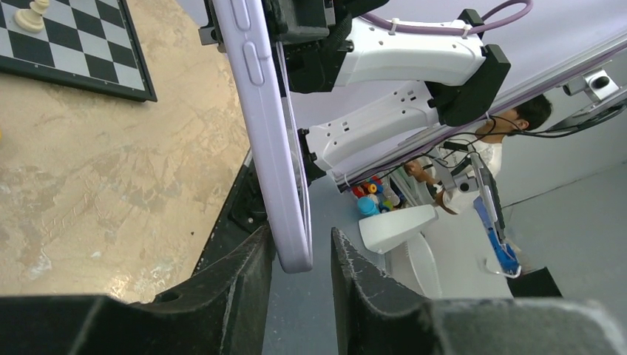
### Lateral offset, tool tip to the white pawn at x=29, y=16? Round it. Write numbers in words.
thirty-one centimetres left

### How much more must the gripper move forward for its fingers to be level with the white pawn at x=29, y=16? Round it. Write numbers in words.
twenty-eight centimetres

